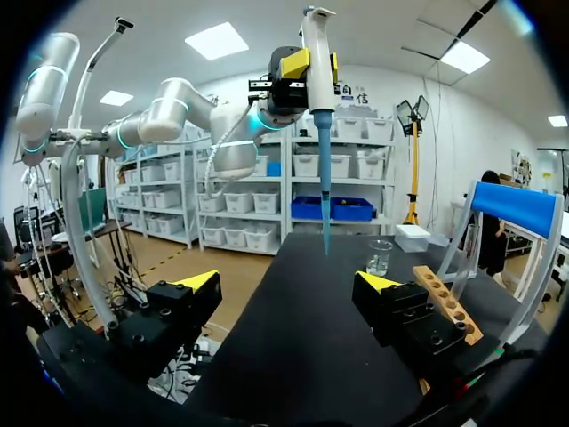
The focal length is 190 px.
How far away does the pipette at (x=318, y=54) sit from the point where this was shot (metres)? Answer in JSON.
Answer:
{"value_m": 0.13}
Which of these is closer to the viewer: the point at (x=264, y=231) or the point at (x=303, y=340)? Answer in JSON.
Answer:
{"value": "point at (x=303, y=340)"}
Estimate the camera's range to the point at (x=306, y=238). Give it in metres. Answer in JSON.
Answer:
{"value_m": 0.73}
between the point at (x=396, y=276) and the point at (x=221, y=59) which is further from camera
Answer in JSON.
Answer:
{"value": "point at (x=221, y=59)"}
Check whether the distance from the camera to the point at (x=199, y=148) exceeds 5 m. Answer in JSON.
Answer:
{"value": false}
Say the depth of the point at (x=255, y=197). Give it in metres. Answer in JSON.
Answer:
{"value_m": 2.09}
